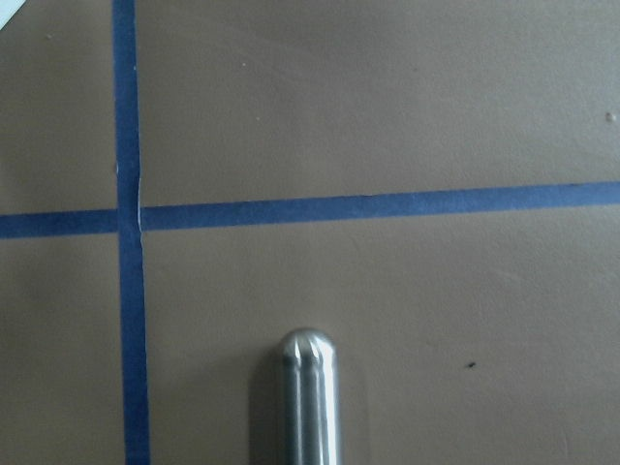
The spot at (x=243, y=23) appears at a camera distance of 193 mm.
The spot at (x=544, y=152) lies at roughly 193 mm from the camera.
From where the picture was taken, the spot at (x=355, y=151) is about 190 mm away.
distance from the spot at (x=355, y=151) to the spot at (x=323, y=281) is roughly 56 mm
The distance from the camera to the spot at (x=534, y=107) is 195 mm.
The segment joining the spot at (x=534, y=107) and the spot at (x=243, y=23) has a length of 130 mm.
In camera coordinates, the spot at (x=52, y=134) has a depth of 187 mm.
